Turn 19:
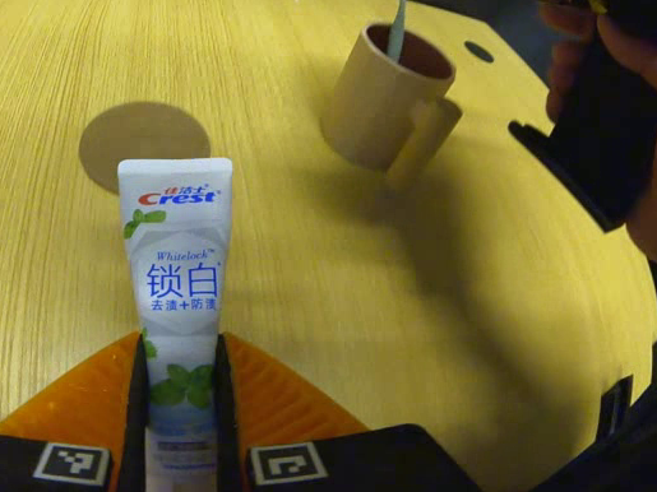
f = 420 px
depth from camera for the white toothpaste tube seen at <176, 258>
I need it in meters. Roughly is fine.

I'd estimate 0.11 m.

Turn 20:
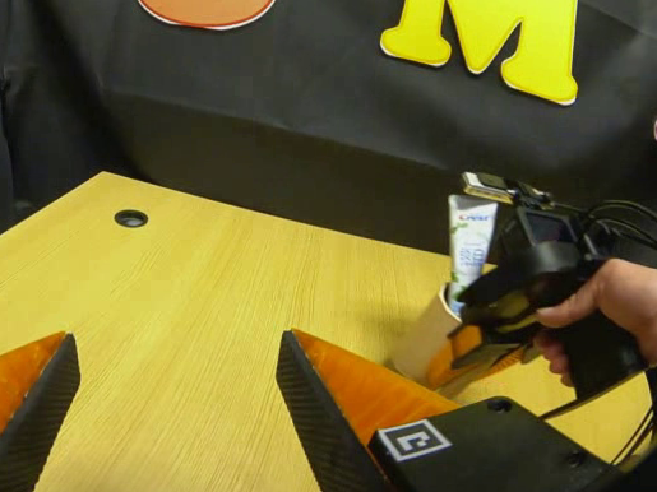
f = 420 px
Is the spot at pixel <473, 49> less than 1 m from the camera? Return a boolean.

true

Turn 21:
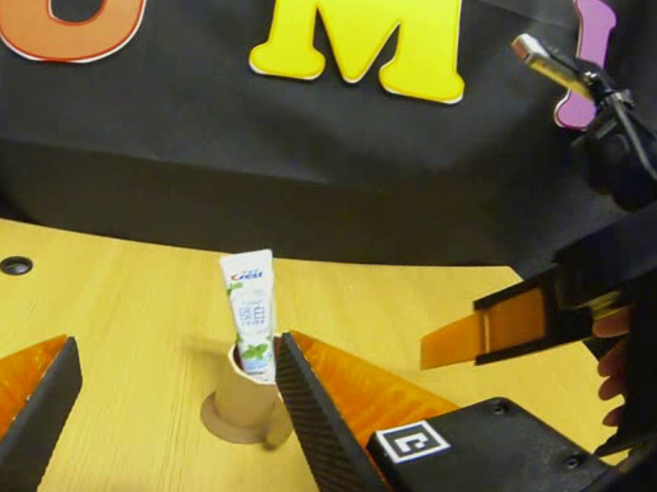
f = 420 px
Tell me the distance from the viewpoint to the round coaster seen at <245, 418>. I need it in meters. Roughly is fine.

Somewhere near 0.38 m.

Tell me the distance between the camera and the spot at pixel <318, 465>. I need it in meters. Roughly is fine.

The spot at pixel <318, 465> sits about 0.11 m away.

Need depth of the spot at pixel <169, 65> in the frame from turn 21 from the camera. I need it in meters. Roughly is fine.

Roughly 0.51 m from the viewpoint.

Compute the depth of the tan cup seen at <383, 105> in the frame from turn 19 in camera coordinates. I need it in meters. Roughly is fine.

That's 0.24 m.

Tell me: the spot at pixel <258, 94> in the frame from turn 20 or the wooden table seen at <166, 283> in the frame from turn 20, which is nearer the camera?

Should be the wooden table seen at <166, 283> in the frame from turn 20.

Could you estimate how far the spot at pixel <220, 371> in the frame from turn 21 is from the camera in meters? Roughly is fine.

Close to 0.47 m.

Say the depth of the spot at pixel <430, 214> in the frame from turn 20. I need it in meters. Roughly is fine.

The depth is 0.74 m.

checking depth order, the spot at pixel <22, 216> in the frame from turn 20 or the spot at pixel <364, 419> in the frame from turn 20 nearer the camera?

It's the spot at pixel <364, 419> in the frame from turn 20.

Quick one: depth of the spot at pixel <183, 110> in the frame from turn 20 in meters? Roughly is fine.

Maybe 0.61 m.

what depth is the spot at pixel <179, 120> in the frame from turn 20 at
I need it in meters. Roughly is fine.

Depth: 0.62 m.

